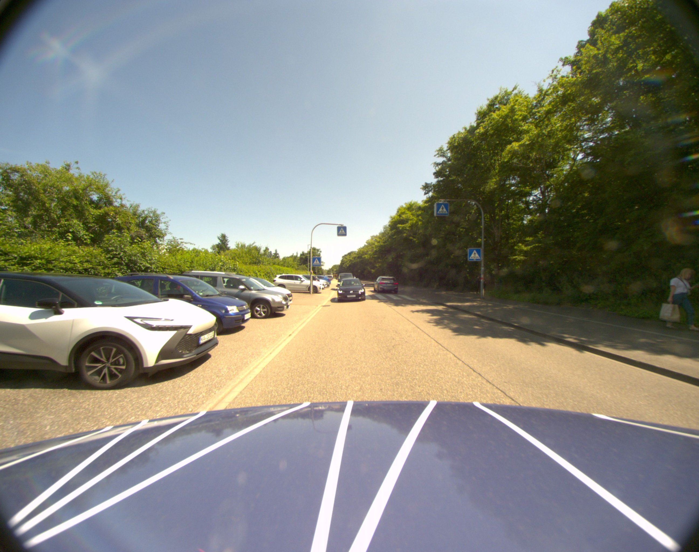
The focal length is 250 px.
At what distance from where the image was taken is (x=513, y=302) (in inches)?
540

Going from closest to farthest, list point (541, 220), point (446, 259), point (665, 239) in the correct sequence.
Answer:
point (665, 239) → point (541, 220) → point (446, 259)

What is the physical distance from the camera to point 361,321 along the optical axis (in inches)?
357

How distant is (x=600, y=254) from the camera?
414 inches

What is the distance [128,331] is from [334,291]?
23225mm

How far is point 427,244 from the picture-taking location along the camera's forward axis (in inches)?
1185

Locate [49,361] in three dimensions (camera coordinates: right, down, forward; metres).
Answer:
(-3.89, 1.07, 3.17)

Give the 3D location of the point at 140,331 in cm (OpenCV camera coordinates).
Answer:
(-295, 74, 343)

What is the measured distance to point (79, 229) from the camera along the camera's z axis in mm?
11026

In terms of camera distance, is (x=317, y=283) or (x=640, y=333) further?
(x=317, y=283)

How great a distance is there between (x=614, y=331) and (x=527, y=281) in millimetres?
8504

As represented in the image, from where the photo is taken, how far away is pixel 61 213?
36.3 ft

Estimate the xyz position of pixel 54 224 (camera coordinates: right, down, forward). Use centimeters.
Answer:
(-1293, -236, 1070)

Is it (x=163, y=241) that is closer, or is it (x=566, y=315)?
(x=566, y=315)

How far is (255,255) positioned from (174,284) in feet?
84.8

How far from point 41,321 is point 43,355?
0.43m

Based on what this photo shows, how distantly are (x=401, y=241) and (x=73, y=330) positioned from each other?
35.8 metres

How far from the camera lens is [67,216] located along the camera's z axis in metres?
10.7

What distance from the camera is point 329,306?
14.2 meters

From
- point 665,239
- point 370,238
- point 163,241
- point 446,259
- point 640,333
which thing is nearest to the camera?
point 640,333

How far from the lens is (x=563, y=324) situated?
8.16 m

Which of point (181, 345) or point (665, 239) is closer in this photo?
point (181, 345)

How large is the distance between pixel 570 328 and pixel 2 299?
41.0 feet
